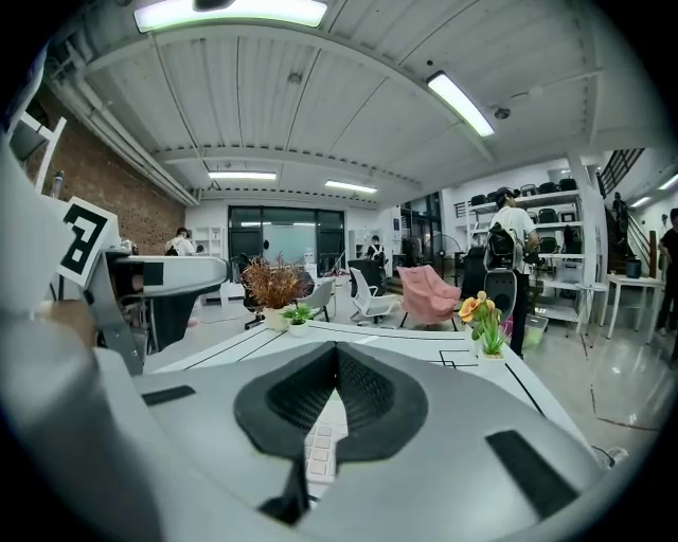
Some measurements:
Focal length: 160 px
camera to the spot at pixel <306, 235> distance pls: It's roughly 4.50 meters from the lens.
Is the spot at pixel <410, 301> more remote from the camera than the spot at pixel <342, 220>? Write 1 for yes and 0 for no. 0
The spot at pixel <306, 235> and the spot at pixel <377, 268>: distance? About 2.82 meters apart.
